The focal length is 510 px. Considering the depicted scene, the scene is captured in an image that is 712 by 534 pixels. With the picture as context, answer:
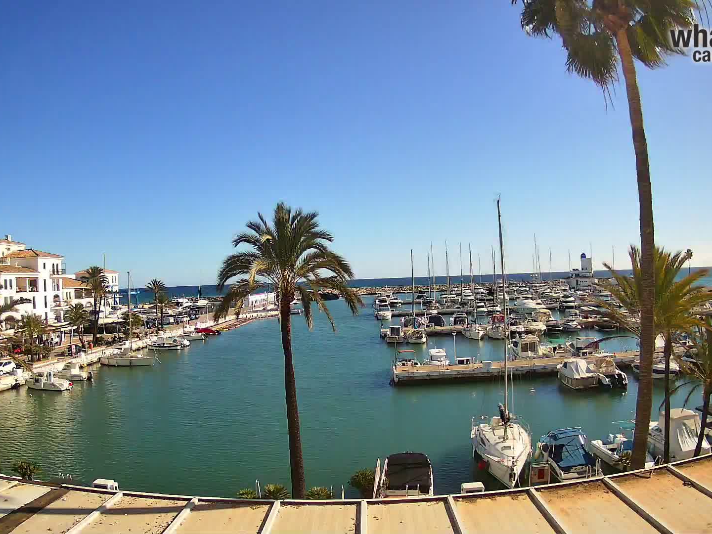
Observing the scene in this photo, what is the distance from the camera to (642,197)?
1258 centimetres

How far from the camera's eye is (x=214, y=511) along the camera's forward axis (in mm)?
10061

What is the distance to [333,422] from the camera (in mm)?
30718

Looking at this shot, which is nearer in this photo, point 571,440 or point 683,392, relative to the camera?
point 571,440

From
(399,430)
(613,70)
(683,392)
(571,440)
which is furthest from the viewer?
(683,392)

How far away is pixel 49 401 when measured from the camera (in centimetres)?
3685

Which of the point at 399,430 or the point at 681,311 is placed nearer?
the point at 681,311

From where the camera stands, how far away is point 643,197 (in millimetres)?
12566

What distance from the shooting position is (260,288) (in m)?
14.2

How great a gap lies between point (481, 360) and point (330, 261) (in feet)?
127

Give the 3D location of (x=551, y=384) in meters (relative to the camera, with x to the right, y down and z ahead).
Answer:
(15.03, 9.15, 40.69)

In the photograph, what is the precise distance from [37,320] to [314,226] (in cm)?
4448

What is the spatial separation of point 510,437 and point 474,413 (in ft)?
34.9

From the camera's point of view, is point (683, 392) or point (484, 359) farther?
point (484, 359)

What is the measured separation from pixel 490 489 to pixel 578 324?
59.0 metres

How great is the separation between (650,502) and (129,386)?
41.7m

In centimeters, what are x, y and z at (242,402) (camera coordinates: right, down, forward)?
(-819, 971, 3624)

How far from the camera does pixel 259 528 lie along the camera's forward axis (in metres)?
9.31

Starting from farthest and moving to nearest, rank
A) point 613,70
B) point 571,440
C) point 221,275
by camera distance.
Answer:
point 571,440 → point 221,275 → point 613,70

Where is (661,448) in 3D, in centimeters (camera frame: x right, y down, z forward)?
(1267, 756, 2215)

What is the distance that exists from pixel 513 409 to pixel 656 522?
2546 centimetres

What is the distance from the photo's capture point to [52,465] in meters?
23.6

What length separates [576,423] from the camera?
30331mm
